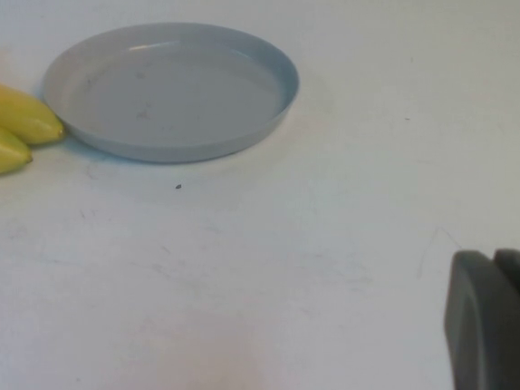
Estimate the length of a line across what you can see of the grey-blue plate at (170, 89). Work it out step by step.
Real size: about 19.7 cm
Edges: (41, 93), (297, 93)
Size in the image = 297 - 41 = 256 px
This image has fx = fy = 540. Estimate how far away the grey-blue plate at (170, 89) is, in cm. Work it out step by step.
Depth = focal length * real size / size in the image = 540 * 19.7 / 256 = 41.6 cm
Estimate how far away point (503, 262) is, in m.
0.109
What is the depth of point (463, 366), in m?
0.109
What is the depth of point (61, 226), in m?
0.336
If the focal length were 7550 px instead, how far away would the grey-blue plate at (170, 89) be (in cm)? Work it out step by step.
Depth = focal length * real size / size in the image = 7550 * 19.7 / 256 = 581.0 cm
